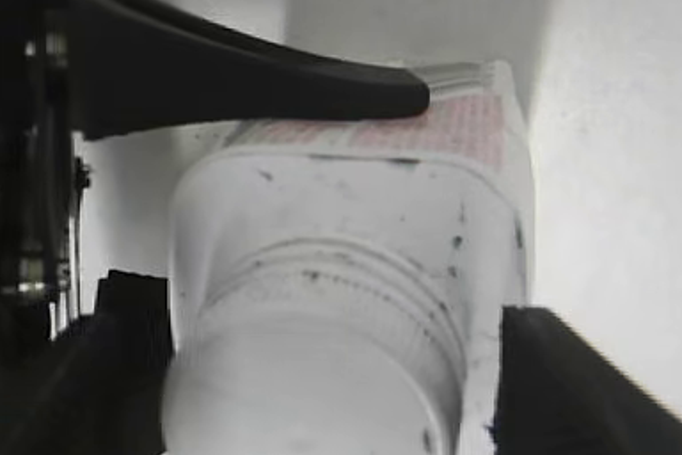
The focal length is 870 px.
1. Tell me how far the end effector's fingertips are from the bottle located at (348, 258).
18mm
